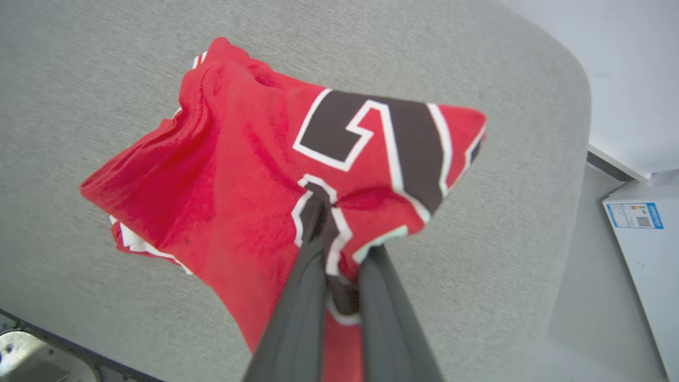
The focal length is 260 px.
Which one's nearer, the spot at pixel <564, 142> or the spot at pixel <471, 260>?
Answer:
the spot at pixel <471, 260>
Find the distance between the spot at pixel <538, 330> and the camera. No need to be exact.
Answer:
approximately 258 mm
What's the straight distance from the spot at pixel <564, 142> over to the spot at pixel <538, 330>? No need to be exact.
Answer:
approximately 211 mm
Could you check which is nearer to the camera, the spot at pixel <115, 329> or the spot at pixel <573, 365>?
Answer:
the spot at pixel <115, 329>
